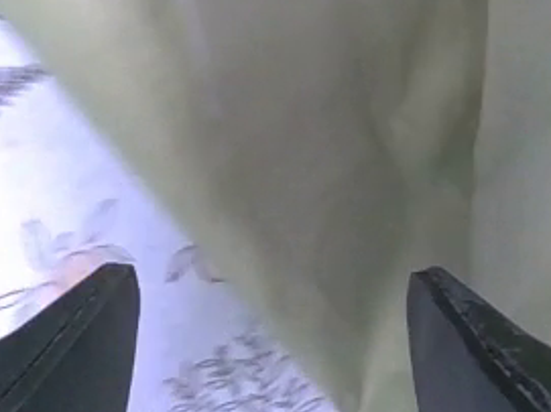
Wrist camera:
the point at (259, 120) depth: 19.2 centimetres
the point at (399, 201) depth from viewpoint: 19.5 centimetres
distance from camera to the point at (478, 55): 19.3 centimetres
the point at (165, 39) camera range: 19.0 centimetres
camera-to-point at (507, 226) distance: 19.4 centimetres
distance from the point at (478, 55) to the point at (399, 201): 3.7 centimetres
